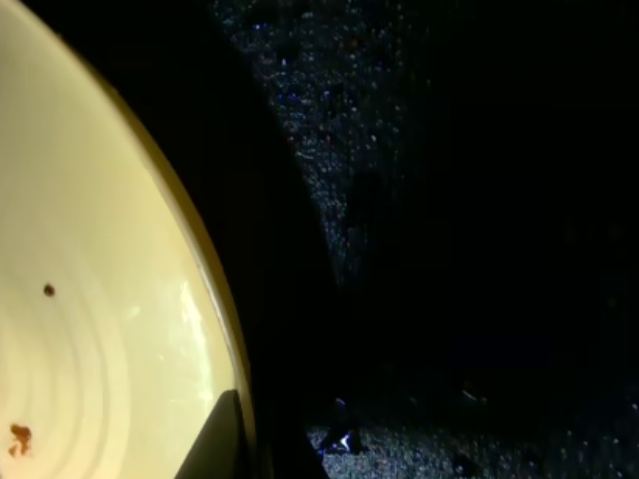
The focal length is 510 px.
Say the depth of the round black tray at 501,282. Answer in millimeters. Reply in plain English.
It's roughly 82 mm from the lens.
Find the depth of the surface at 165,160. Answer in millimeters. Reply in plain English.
Close to 91 mm.
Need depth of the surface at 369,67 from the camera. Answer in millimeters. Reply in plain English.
80 mm from the camera.
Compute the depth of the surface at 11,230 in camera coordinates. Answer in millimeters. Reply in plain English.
Maybe 98 mm.
